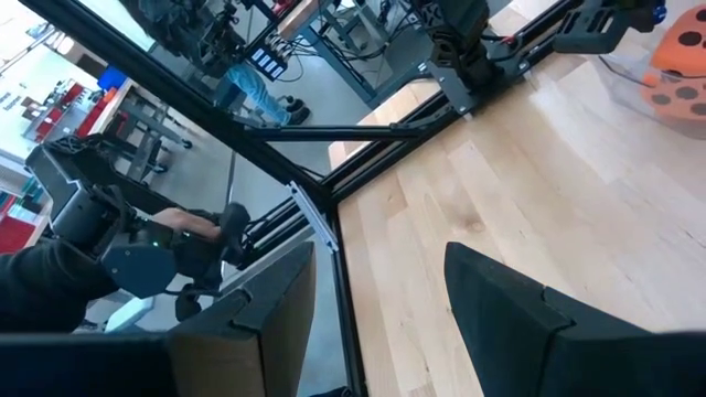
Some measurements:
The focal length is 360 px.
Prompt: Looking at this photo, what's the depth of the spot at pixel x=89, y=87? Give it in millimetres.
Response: 4424 mm.

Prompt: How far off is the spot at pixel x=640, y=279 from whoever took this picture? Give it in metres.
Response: 0.341 m.

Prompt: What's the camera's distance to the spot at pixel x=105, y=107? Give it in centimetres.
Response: 434.0 cm.

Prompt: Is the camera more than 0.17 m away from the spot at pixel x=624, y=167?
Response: Yes.

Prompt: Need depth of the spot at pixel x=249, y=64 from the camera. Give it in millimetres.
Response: 1873 mm.

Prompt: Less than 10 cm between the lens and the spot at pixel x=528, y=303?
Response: Yes.

